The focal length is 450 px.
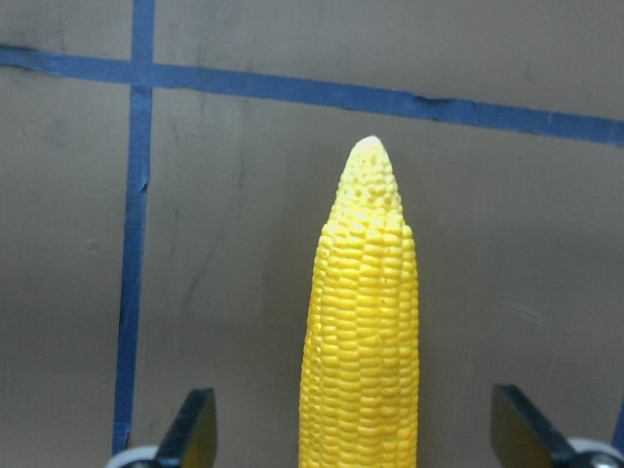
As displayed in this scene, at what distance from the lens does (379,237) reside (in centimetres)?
16.4

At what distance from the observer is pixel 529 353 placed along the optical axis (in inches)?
7.92

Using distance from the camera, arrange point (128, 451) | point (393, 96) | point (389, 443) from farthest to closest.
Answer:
point (128, 451)
point (393, 96)
point (389, 443)

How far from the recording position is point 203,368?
22.1 centimetres

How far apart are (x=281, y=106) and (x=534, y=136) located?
10.7 centimetres

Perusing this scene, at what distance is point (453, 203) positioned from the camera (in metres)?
0.195

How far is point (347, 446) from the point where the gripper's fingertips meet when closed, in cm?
2.3

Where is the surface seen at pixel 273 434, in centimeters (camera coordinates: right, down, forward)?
(-2.1, 9.9, 22.2)

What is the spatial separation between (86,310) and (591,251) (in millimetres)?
235

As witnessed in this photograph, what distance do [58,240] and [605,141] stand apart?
249 millimetres

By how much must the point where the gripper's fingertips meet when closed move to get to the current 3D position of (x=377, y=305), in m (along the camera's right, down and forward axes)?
(0.011, -0.032, 0.004)

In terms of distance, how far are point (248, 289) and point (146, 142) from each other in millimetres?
81

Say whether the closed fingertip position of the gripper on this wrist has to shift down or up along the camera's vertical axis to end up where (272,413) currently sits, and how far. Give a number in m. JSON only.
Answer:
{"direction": "down", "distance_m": 0.030}

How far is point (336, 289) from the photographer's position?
0.548 ft

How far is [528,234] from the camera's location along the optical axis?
0.193 meters

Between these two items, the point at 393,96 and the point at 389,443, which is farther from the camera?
the point at 393,96

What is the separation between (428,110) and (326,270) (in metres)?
0.081

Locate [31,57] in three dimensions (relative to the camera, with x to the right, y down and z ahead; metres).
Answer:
(-0.130, -0.081, 0.205)

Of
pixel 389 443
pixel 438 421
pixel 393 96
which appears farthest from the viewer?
pixel 438 421

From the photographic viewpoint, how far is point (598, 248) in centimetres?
19.1

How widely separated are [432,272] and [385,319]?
0.155ft

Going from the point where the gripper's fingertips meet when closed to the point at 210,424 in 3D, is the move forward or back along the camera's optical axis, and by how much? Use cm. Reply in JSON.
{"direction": "back", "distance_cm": 2.1}

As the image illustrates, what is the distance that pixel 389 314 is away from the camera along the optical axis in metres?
0.164

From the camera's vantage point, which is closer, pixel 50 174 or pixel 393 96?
pixel 393 96

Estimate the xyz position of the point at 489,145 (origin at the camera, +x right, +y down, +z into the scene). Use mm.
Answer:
(73, -37, 189)

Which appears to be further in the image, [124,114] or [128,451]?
[128,451]

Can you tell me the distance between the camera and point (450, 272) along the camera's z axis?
0.655ft
